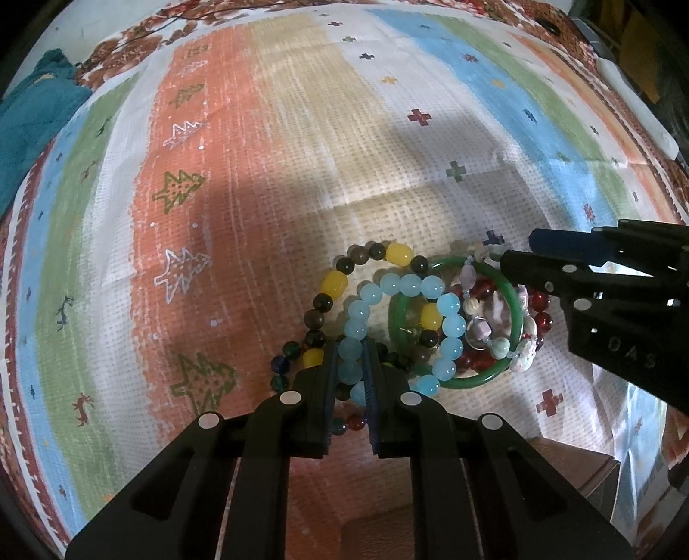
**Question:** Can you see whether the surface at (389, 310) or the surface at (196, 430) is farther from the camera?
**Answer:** the surface at (389, 310)

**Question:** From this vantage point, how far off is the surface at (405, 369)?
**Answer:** 4.9 inches

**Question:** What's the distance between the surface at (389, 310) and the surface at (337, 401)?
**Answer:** 2.1 inches

